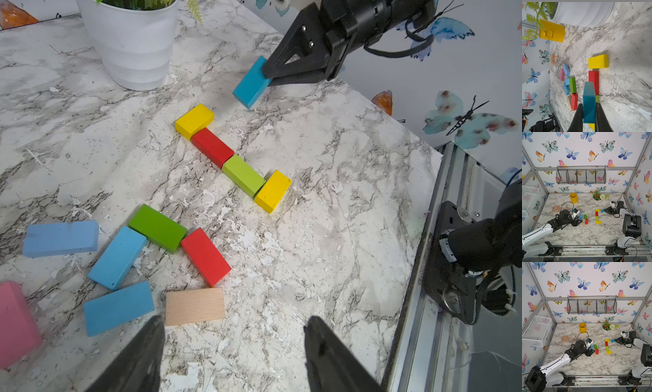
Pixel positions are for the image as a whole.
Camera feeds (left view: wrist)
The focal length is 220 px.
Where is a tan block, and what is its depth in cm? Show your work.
Pixel: (195, 305)
Endpoints: (166, 309), (224, 303)
Apparent size = √((224 − 166)² + (309 − 303)²) = 58 px
True size ≈ 5.9 cm
Distance = focal length × true size ÷ apparent size = 220 × 5.9 ÷ 58 = 22.4 cm
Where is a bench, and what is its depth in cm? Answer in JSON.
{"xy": [324, 238], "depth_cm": 32.0}
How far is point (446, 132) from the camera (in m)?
0.529
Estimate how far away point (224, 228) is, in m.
0.288
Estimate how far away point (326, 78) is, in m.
0.291
